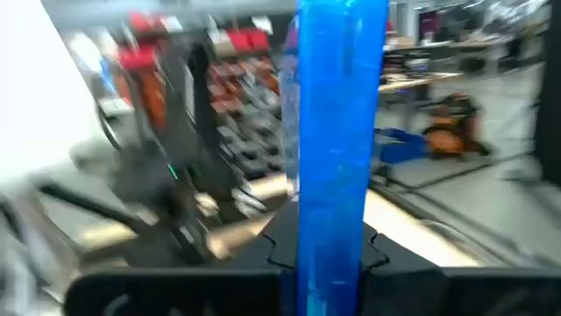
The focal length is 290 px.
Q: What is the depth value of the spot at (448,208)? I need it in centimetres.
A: 207.8 centimetres.
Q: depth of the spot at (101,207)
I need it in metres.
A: 0.564 metres.
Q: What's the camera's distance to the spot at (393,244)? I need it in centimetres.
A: 6.9 centimetres.
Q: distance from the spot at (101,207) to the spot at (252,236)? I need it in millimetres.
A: 311 millimetres.
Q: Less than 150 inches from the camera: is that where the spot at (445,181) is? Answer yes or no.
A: Yes.
